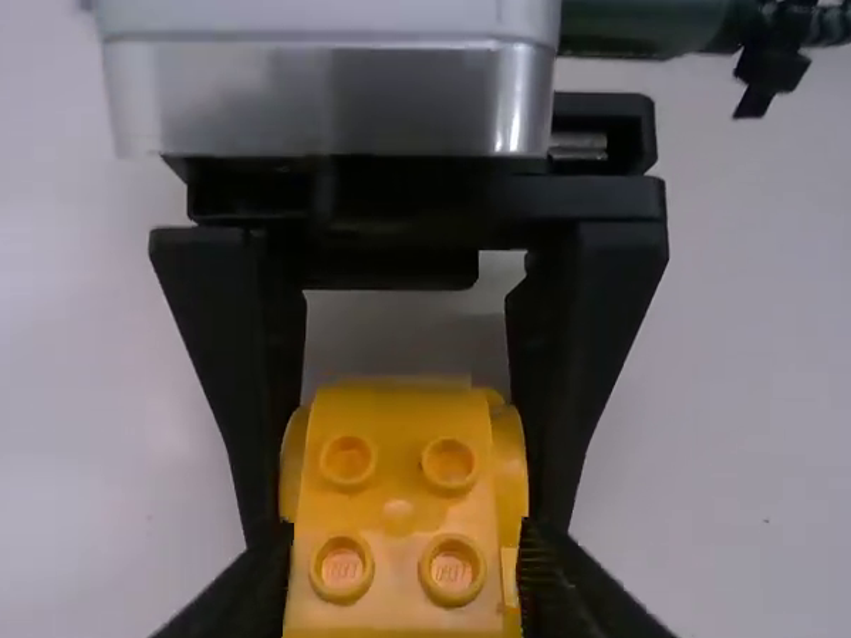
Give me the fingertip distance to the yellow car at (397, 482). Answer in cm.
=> 1.4 centimeters.
